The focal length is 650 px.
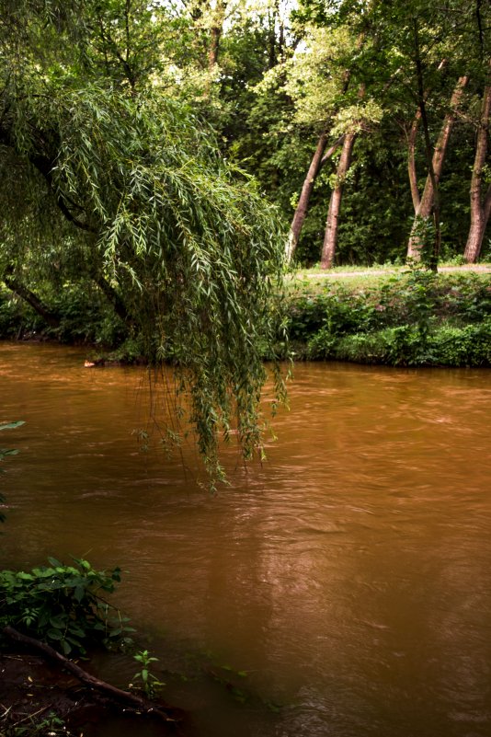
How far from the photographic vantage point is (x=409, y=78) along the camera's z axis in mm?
18328

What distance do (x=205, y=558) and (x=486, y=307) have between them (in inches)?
494

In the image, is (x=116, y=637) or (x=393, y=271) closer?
(x=116, y=637)

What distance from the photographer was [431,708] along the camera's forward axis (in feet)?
12.0

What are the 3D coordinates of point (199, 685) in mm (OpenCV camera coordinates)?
(-270, 1841, 3775)

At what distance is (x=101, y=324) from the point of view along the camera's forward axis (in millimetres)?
19109

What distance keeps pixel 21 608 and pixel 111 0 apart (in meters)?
17.5

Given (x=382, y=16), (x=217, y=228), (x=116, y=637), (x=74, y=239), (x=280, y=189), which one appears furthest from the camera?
(x=280, y=189)

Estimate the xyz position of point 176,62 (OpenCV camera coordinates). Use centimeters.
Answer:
(-239, -1056, 2242)

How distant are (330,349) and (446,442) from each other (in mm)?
7865

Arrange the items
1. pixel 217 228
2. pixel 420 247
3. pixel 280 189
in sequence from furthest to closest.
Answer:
pixel 280 189 > pixel 420 247 > pixel 217 228

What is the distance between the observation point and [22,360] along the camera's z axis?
1844 centimetres

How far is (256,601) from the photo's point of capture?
4945 mm

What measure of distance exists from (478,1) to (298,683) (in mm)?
14264

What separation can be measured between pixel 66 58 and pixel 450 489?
20.4ft

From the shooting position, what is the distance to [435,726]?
350 cm

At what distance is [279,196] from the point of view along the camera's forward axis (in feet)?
103

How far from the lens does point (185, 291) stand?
5.88 m

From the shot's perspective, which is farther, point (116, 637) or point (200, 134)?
point (200, 134)

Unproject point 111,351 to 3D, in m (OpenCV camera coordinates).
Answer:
(-3.95, -0.52, 19.22)

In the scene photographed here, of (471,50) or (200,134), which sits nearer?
(200,134)

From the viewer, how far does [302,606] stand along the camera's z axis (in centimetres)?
488

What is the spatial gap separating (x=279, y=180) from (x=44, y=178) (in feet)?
90.6
